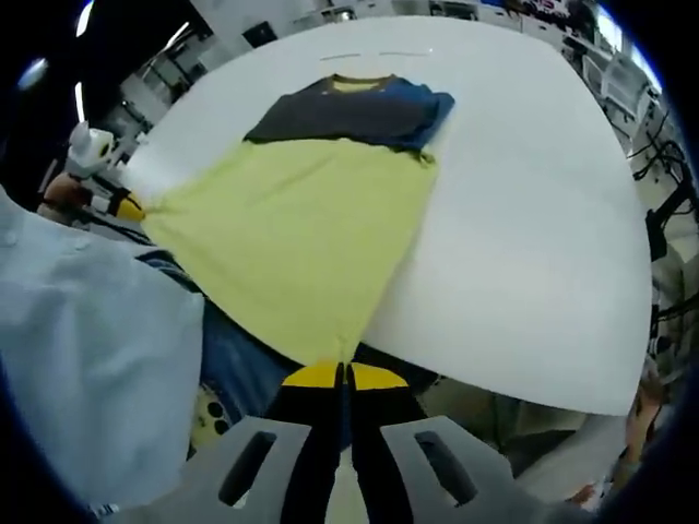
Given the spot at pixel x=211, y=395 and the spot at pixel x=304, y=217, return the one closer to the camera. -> Going with the spot at pixel x=211, y=395.
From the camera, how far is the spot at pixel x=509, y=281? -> It's roughly 16.5 cm from the lens.
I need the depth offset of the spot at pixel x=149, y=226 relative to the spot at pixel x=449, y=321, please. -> Roughly 9.3 cm farther from the camera.
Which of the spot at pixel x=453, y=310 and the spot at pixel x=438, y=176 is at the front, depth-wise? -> Closer: the spot at pixel x=453, y=310
